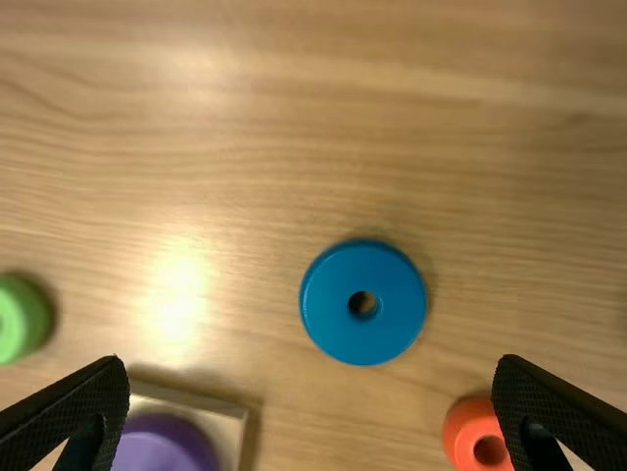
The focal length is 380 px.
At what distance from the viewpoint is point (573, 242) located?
20.1cm

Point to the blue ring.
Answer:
[338, 333]

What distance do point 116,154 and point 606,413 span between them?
0.239 m

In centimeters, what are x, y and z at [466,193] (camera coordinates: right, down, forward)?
(8.6, -2.3, 20.4)

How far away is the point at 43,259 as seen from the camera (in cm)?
23.0

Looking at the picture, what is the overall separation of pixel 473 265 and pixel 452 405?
0.081m

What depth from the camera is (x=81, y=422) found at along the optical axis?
0.078 m

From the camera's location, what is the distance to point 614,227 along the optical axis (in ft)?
0.650

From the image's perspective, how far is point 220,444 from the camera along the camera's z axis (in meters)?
0.206

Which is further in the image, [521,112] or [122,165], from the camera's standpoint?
[122,165]

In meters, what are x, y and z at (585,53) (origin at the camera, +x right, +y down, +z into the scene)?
(0.143, -0.095, 0.193)

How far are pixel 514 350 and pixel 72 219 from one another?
0.266m

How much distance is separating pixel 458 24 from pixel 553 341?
178mm

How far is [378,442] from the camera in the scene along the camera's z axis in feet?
0.717

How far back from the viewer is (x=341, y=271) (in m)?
0.194

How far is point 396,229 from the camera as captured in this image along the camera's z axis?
0.209m

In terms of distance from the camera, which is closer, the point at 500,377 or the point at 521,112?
the point at 500,377

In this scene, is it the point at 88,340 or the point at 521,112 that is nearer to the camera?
the point at 521,112
